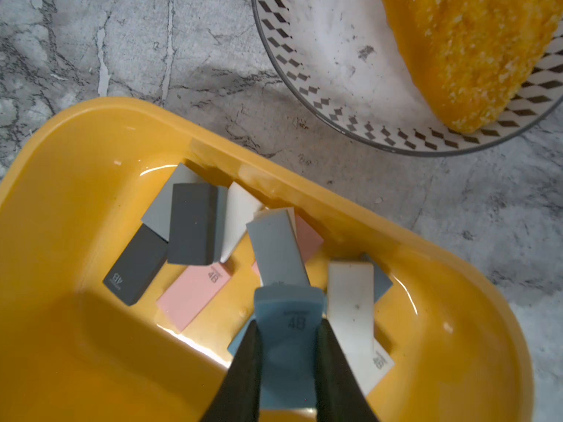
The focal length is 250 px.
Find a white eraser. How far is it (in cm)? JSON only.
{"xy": [351, 276], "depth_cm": 13.8}
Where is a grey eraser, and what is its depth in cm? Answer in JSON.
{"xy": [156, 216], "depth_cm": 16.5}
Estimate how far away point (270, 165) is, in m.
0.112
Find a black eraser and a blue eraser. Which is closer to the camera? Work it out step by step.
Black eraser: pixel (140, 262), depth ≈ 16.3 cm
Blue eraser: pixel (287, 305), depth ≈ 8.3 cm
Compare the depths: 8.3 < 16.3
Closer to the camera: blue eraser
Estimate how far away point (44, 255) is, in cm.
14.4
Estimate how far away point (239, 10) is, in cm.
19.6
